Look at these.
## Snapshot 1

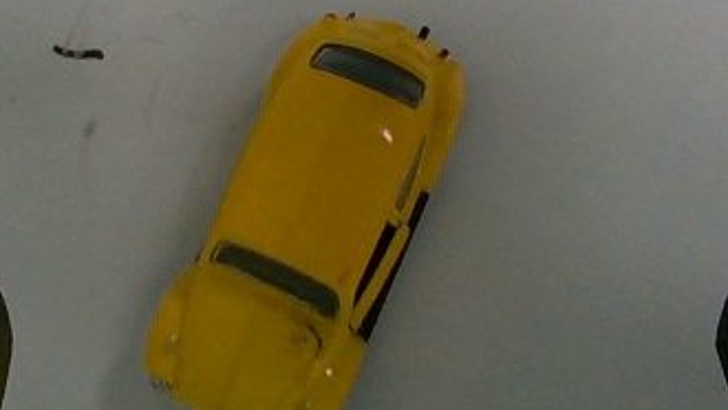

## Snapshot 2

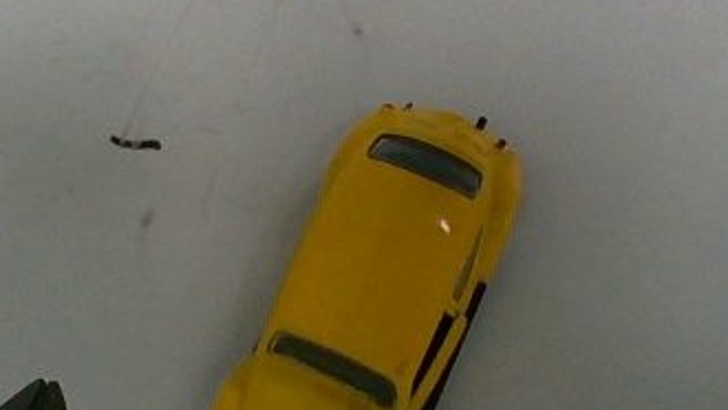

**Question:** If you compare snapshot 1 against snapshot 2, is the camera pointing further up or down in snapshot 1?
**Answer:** down

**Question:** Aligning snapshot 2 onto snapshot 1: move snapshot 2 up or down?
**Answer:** up

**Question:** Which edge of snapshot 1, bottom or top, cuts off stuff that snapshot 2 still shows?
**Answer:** top

